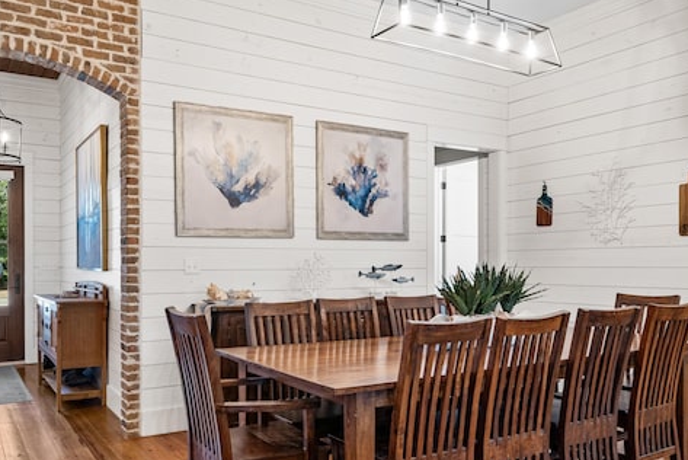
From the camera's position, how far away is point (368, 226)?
5.44 metres

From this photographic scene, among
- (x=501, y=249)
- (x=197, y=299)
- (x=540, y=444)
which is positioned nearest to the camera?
(x=540, y=444)

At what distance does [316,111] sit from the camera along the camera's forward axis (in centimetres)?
515

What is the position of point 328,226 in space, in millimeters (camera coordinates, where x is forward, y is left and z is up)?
(5194, 139, 28)

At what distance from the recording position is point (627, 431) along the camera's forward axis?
10.6 feet

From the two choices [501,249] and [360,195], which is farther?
[501,249]

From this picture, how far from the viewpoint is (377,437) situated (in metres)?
2.77

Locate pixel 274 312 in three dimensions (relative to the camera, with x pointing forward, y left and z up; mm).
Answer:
(3437, 399, -469)

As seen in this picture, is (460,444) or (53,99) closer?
(460,444)

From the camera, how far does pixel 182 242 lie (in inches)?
175

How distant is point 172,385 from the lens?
4.35 meters

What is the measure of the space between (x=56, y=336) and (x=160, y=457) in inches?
69.9

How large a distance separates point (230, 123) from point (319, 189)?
947mm

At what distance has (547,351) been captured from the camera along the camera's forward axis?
109 inches

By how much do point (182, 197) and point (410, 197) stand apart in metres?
2.23

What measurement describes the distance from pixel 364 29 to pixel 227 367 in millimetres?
3162

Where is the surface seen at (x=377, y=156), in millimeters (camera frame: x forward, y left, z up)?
(5499, -294, 653)

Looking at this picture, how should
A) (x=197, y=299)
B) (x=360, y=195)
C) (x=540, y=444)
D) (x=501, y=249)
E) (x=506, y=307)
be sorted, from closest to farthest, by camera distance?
(x=540, y=444) → (x=506, y=307) → (x=197, y=299) → (x=360, y=195) → (x=501, y=249)

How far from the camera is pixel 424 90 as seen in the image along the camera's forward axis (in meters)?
5.85

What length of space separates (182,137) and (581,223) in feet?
11.9

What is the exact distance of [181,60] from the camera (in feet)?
14.7

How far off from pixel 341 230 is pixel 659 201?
2.60 metres

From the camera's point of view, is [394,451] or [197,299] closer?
[394,451]
